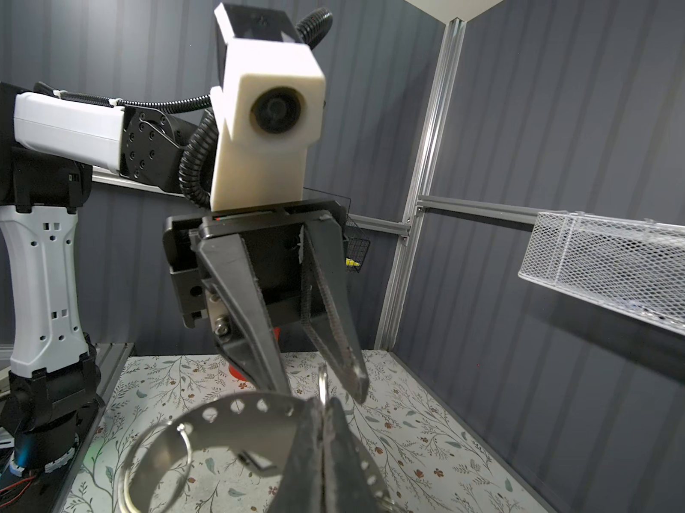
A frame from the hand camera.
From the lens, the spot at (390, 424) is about 626 millimetres away.
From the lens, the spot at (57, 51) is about 515 millimetres away.
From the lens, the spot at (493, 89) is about 729 millimetres away.
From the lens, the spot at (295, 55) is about 101 millimetres away.
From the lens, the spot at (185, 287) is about 157 millimetres away.
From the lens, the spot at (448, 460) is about 569 millimetres away.
